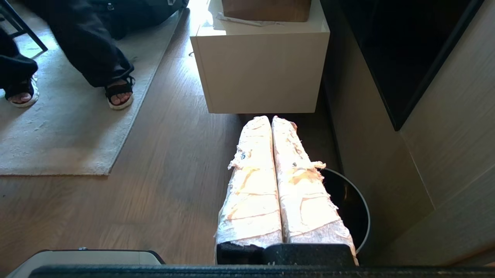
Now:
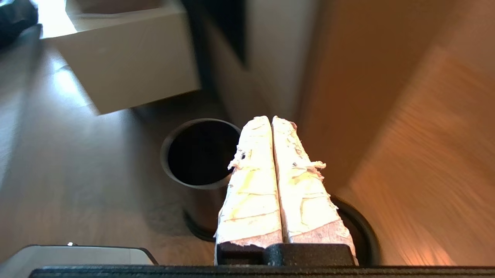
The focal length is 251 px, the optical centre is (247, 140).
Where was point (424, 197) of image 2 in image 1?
hidden
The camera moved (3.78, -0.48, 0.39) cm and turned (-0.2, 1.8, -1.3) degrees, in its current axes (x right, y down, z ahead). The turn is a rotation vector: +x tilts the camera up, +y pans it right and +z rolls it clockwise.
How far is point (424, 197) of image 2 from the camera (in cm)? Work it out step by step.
Same point in image 1: hidden, so can't triangulate
Estimated depth: about 84.2 cm
